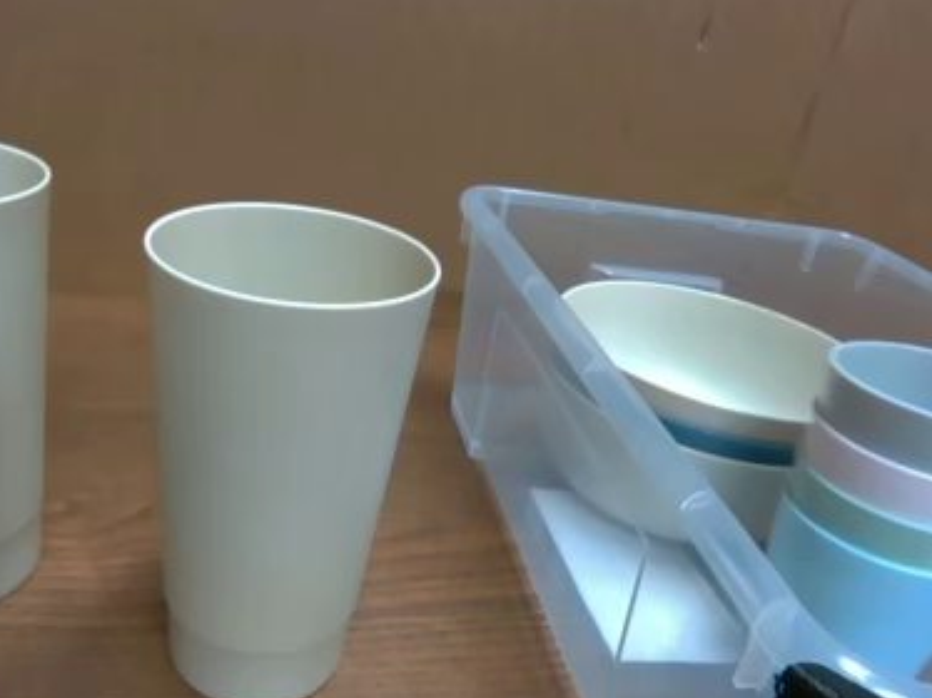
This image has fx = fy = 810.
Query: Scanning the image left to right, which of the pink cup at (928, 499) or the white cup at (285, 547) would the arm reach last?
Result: the pink cup
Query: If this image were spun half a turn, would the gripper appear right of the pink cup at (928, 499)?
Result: yes
